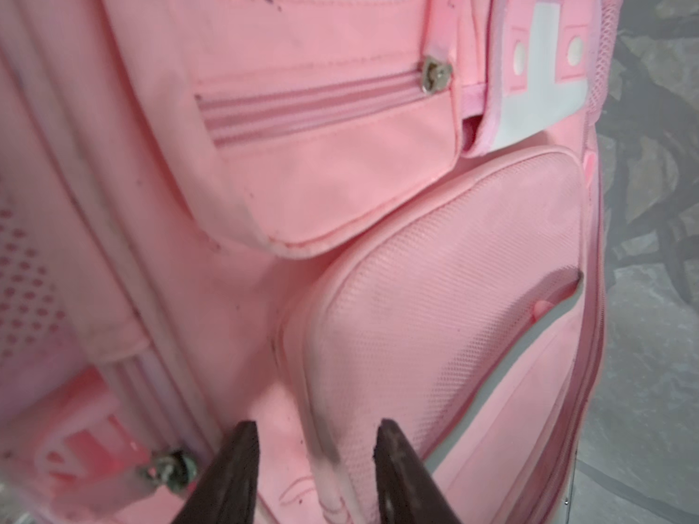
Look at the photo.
- Considering only straight-line distance, is the small metal zip slider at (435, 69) more than 94 millimetres from the gripper's fingertips?
- Yes
- Which direction, right or left, would a robot push the small metal zip slider to get it to the grey reflective strip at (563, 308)?
- Right
- With respect to the small metal zip slider, does the grey reflective strip appear down or up in the frame?
- Down
- When the small metal zip slider is moved over to the grey reflective strip, does it end up farther from the camera or closer to it?
- Farther
